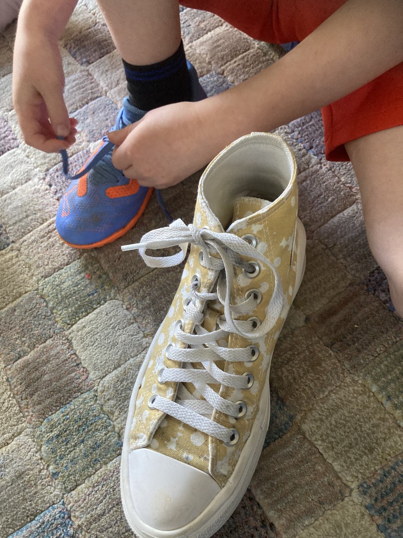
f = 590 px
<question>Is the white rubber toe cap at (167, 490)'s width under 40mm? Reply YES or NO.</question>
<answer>NO</answer>
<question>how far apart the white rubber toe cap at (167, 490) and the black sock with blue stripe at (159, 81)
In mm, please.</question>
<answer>374mm</answer>
